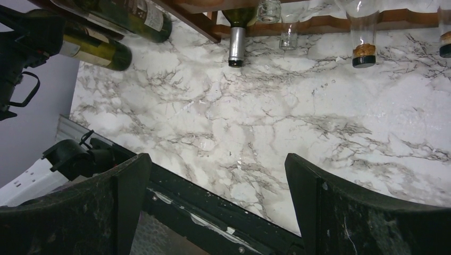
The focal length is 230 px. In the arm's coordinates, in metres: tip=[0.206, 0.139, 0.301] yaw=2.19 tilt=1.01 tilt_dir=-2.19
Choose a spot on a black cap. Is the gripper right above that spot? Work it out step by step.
Black cap: pixel (362, 62)
Going straight down, the gripper lands at: (301, 148)
Error right in the image ≈ 0.097 m
Error up in the image ≈ 0.119 m
Image right, in the arm's axes = (cos(yaw), sin(yaw)) = (cos(2.19), sin(2.19)) = (-0.580, 0.814)
Image up, in the arm's axes = (-sin(yaw), cos(yaw)) = (-0.814, -0.580)
Move = error right · image right + error up · image up = 0.097 · (-0.580, 0.814) + 0.119 · (-0.814, -0.580) = (-0.153, 0.010) m
Target = tip + move = (0.206, 0.139) + (-0.153, 0.010) = (0.053, 0.149) m
Distance to move = √((-0.153)² + 0.010²) = 0.153 m
Lined up (within 0.02 m)? 0.153 ≥ 0.02, so no
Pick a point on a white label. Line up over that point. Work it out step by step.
White label: pixel (154, 18)
Going straight down, the gripper lands at: (301, 148)
Error right in the image ≈ -0.281 m
Error up in the image ≈ 0.276 m
Image right, in the arm's axes = (cos(yaw), sin(yaw)) = (cos(2.19), sin(2.19)) = (-0.580, 0.814)
Image up, in the arm's axes = (-sin(yaw), cos(yaw)) = (-0.814, -0.580)
Move = error right · image right + error up · image up = -0.281 · (-0.580, 0.814) + 0.276 · (-0.814, -0.580) = (-0.062, -0.389) m
Target = tip + move = (0.206, 0.139) + (-0.062, -0.389) = (0.144, -0.250) m
Distance to move = √((-0.062)² + (-0.389)²) = 0.394 m
Already lined up (within 0.02 m)? 0.394 ≥ 0.02, so no
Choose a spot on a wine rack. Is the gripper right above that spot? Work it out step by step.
Wine rack: pixel (401, 18)
Going straight down, the gripper lands at: (301, 148)
Error right in the image ≈ 0.147 m
Error up in the image ≈ 0.177 m
Image right, in the arm's axes = (cos(yaw), sin(yaw)) = (cos(2.19), sin(2.19)) = (-0.580, 0.814)
Image up, in the arm's axes = (-sin(yaw), cos(yaw)) = (-0.814, -0.580)
Move = error right · image right + error up · image up = 0.147 · (-0.580, 0.814) + 0.177 · (-0.814, -0.580) = (-0.229, 0.017) m
Target = tip + move = (0.206, 0.139) + (-0.229, 0.017) = (-0.023, 0.156) m
Distance to move = √((-0.229)² + 0.017²) = 0.230 m
Lined up (within 0.02 m)? 0.230 ≥ 0.02, so no
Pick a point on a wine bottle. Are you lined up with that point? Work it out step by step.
Wine bottle: pixel (240, 16)
Going straight down, the gripper lands at: (301, 148)
Error right in the image ≈ -0.086 m
Error up in the image ≈ 0.234 m
Image right, in the arm's axes = (cos(yaw), sin(yaw)) = (cos(2.19), sin(2.19)) = (-0.580, 0.814)
Image up, in the arm's axes = (-sin(yaw), cos(yaw)) = (-0.814, -0.580)
Move = error right · image right + error up · image up = -0.086 · (-0.580, 0.814) + 0.234 · (-0.814, -0.580) = (-0.141, -0.206) m
Target = tip + move = (0.206, 0.139) + (-0.141, -0.206) = (0.065, -0.067) m
Distance to move = √((-0.141)² + (-0.206)²) = 0.250 m
Lined up (within 0.02 m)? 0.250 ≥ 0.02, so no
